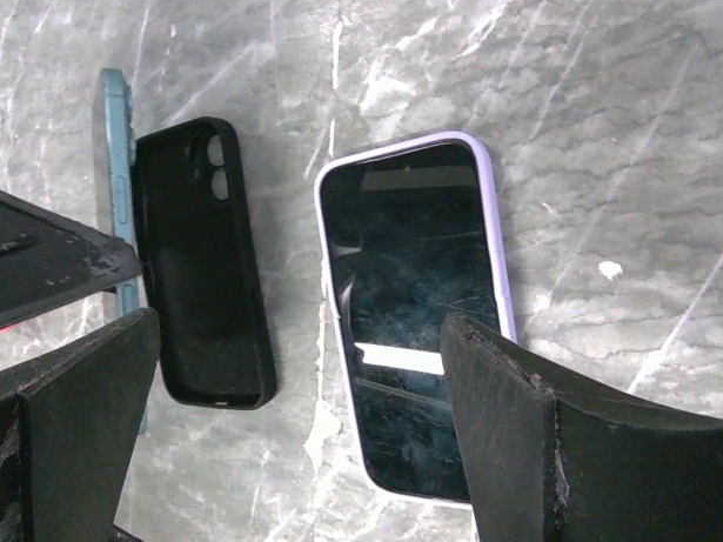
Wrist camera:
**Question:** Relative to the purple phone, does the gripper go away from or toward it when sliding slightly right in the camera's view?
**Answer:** Toward

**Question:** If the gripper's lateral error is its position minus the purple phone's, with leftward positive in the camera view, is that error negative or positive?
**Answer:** Positive

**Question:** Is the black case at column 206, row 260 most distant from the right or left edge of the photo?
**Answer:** Right

